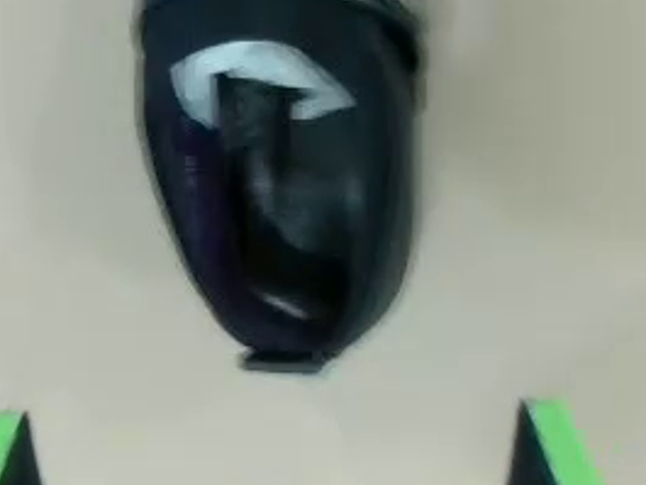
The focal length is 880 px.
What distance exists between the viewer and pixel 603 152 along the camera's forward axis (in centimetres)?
31.6

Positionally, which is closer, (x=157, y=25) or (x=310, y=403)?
(x=157, y=25)

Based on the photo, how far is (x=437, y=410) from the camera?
37.2cm

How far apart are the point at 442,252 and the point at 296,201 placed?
103 mm

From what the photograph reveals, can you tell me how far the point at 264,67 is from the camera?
0.758ft

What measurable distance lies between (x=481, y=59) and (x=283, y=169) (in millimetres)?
100

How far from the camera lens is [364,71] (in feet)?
0.771

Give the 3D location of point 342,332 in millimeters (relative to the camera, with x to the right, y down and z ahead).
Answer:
(6, 27, 263)

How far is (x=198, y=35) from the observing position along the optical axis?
0.739 feet

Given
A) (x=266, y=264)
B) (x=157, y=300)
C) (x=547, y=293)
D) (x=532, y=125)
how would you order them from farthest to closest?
(x=157, y=300), (x=547, y=293), (x=532, y=125), (x=266, y=264)

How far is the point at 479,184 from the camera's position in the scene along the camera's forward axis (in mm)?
329

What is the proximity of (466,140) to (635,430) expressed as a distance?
0.492ft

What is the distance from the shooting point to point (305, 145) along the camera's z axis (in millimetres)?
249

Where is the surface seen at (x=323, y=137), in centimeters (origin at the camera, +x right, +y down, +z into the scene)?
(0.0, -2.9, 24.7)

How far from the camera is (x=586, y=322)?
34.5cm

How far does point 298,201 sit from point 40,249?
164mm

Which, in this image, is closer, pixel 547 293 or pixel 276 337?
pixel 276 337

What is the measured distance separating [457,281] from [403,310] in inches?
0.99

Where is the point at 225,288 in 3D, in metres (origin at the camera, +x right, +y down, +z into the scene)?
(-0.028, 0.014, 0.257)

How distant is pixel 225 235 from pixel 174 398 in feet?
0.530

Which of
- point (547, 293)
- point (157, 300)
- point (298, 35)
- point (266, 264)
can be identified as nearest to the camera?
point (298, 35)

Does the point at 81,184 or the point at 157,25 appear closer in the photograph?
the point at 157,25

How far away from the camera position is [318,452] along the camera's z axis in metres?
0.391
